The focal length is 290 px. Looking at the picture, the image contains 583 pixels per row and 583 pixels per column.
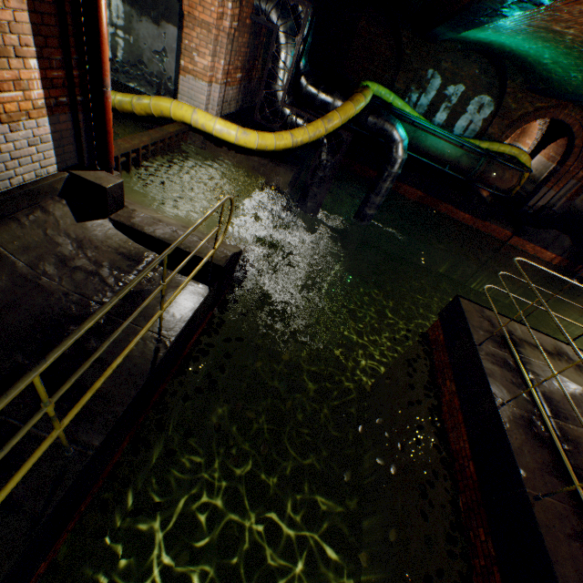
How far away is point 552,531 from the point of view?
10.9 feet

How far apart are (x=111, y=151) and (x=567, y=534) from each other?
24.2 feet

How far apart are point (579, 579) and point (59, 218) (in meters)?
7.09

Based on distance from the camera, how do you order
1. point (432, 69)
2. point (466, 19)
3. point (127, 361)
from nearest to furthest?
1. point (127, 361)
2. point (466, 19)
3. point (432, 69)

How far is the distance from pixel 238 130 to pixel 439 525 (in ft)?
28.0

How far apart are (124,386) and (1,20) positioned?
11.4 feet

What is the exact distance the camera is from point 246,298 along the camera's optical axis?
10273 millimetres

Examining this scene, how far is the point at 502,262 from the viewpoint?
1577 centimetres

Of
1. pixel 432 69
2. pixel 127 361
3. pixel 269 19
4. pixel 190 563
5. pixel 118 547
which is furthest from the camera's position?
pixel 432 69

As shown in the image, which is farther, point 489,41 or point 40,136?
point 489,41

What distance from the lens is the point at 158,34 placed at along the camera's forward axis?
6660 millimetres

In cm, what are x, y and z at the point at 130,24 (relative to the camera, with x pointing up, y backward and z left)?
(612, -667, 368)

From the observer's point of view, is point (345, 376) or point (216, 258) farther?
point (345, 376)

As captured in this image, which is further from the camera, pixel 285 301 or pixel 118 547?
pixel 285 301

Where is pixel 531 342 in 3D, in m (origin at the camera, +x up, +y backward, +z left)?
(-1.08, -6.22, -5.12)

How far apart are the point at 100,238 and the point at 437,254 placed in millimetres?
16456

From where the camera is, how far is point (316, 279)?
46.3ft

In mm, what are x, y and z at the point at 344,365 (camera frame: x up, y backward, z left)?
(-2628, -10320, -1887)

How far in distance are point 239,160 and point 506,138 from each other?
14.3 metres

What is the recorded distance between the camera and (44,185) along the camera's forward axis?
11.5ft

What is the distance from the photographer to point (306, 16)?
21.9 ft

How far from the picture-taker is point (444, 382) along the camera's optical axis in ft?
19.3

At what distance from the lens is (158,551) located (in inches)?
217
